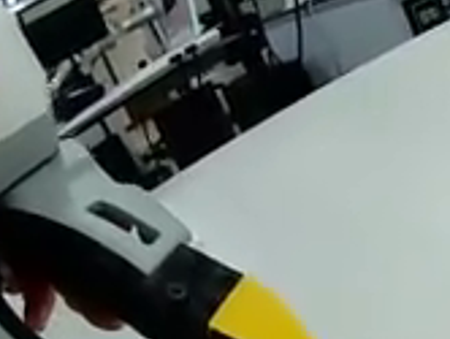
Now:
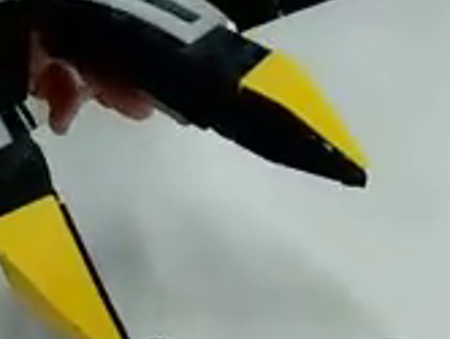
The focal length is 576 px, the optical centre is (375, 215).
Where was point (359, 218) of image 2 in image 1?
[340, 326]
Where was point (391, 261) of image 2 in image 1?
out of view
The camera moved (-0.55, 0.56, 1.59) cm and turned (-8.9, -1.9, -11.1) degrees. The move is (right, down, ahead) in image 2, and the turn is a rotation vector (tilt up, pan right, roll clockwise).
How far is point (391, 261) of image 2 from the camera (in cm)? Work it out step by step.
Same point in image 1: out of view, so can't triangulate
Depth by eye ≈ 20.8 cm
